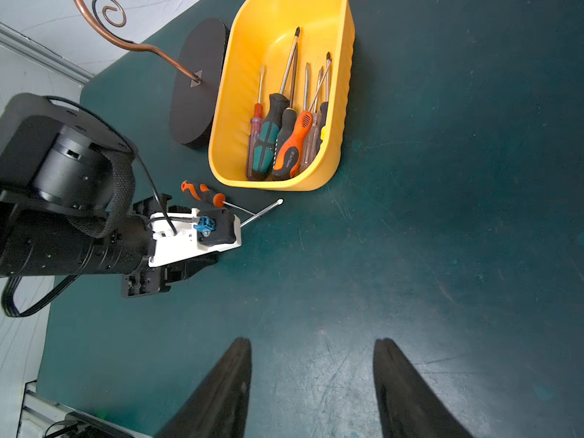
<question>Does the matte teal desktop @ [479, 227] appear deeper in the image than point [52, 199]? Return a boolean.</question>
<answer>true</answer>
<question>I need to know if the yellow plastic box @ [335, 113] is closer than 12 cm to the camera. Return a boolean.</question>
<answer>false</answer>
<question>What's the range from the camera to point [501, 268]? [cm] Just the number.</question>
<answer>20.9</answer>
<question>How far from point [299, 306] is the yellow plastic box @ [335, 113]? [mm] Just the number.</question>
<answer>207</answer>
